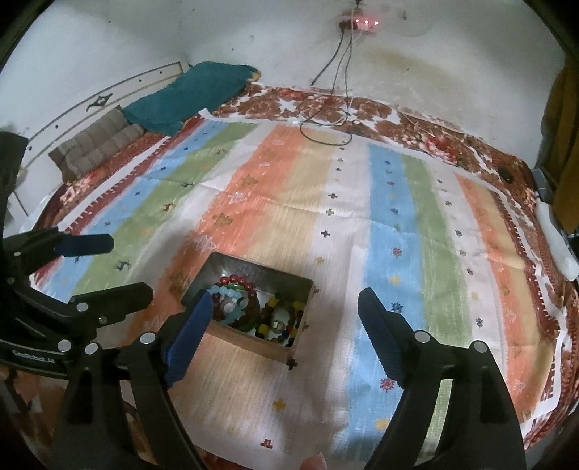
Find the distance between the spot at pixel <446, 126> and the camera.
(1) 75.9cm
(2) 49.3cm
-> (1)
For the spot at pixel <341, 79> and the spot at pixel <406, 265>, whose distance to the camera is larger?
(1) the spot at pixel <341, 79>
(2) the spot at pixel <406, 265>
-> (1)
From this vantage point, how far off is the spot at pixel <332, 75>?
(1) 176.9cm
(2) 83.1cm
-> (2)
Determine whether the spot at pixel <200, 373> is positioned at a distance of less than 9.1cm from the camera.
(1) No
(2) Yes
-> (1)
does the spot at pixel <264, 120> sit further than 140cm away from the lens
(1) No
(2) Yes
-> (1)
